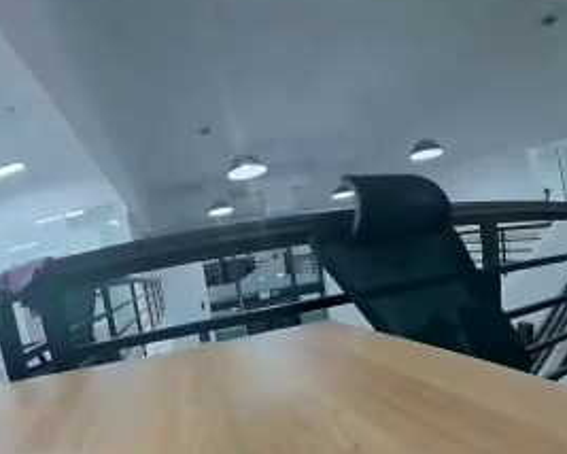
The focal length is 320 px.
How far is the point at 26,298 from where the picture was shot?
0.595m

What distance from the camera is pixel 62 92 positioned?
5.447 feet

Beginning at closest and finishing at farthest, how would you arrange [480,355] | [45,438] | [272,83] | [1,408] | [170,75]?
[45,438], [1,408], [480,355], [170,75], [272,83]

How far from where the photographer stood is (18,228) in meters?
3.990

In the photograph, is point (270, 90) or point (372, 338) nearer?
point (372, 338)

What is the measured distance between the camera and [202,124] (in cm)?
441.1

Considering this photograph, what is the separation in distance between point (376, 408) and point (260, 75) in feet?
13.354

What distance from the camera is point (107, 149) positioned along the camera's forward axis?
2617 mm

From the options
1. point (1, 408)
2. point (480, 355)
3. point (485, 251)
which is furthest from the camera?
point (485, 251)

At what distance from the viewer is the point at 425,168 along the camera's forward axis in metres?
5.407

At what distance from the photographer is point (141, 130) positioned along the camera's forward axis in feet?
13.342

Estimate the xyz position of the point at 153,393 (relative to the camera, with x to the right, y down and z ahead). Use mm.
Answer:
(-175, 224, 371)

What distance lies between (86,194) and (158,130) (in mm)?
1477

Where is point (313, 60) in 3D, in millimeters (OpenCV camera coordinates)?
(383, -1910, 3795)

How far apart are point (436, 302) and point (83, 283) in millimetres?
830

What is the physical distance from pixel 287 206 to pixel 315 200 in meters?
0.566

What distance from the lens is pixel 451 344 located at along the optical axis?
645 mm

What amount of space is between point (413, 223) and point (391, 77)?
4121 millimetres

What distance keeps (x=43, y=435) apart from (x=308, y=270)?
6440mm

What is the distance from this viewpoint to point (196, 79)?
3.590m

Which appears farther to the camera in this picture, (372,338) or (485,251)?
(485,251)

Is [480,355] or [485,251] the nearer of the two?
[480,355]

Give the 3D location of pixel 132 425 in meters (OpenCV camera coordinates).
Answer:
(-0.162, 0.213, 0.275)
